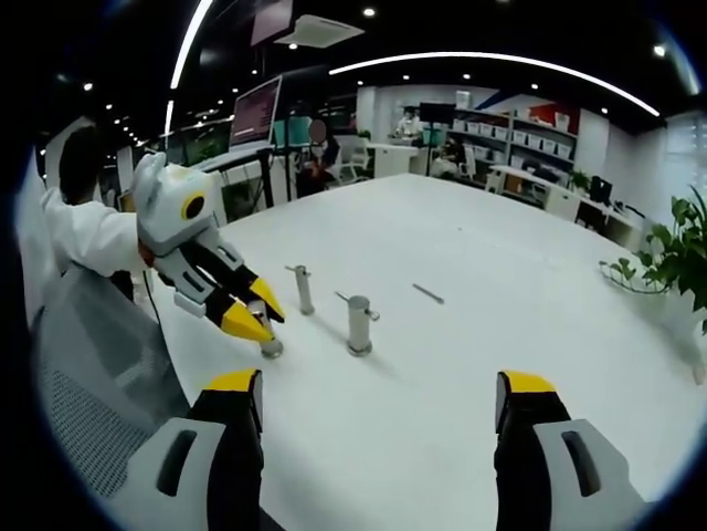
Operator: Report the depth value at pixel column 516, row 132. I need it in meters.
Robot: 3.727 m.
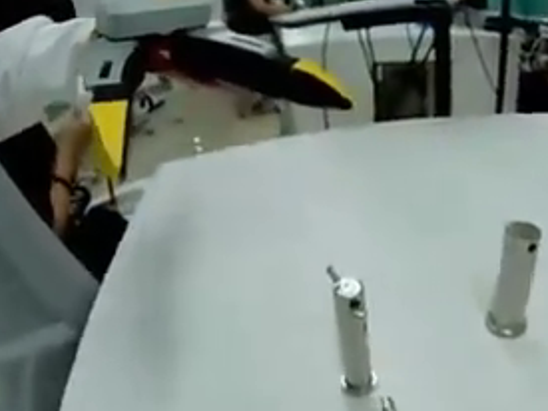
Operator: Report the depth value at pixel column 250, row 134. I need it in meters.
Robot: 3.459 m.
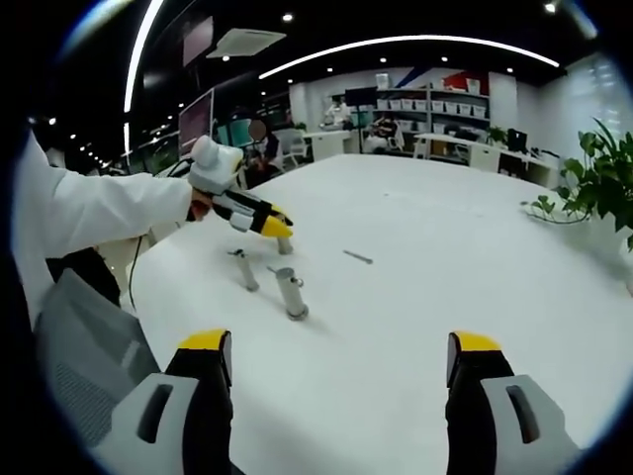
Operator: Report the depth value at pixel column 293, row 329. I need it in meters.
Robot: 0.221 m.
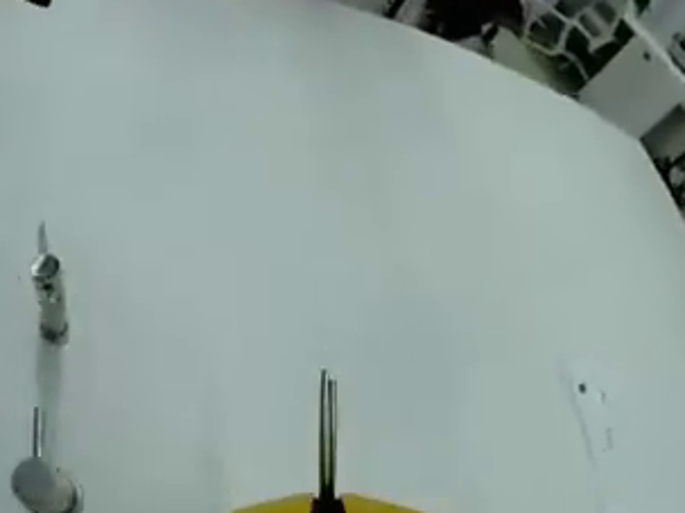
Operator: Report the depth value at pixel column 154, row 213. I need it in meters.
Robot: 0.279 m.
